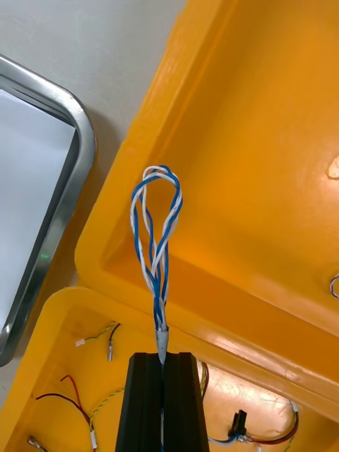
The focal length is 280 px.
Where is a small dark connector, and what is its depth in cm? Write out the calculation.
Pixel: (238, 427)
Opposite edges: (237, 413), (237, 436)
Span in the image = 436 − 413 = 23 px
True span ≈ 2.4 cm
Distance = focal length × true span ÷ span in the image = 280 × 2.4 ÷ 23 = 29.2 cm
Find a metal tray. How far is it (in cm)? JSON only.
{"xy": [80, 156], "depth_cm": 19.0}
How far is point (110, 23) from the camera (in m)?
0.194
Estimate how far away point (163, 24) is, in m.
0.192
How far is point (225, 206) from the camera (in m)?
0.225
